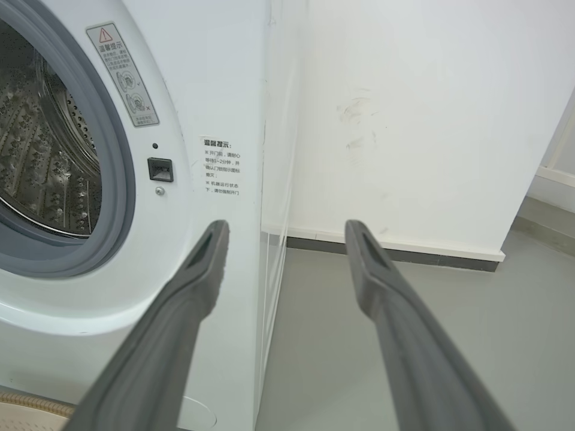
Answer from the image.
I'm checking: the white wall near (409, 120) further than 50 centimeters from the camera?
Yes.
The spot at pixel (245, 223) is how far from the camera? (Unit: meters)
0.272 meters.
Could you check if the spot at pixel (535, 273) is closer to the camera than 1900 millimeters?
Yes.
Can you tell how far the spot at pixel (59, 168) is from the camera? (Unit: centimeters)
64.8 centimeters.
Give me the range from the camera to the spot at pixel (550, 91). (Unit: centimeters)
71.2 centimeters.
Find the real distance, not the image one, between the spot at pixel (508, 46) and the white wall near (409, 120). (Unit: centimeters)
26.8 centimeters.
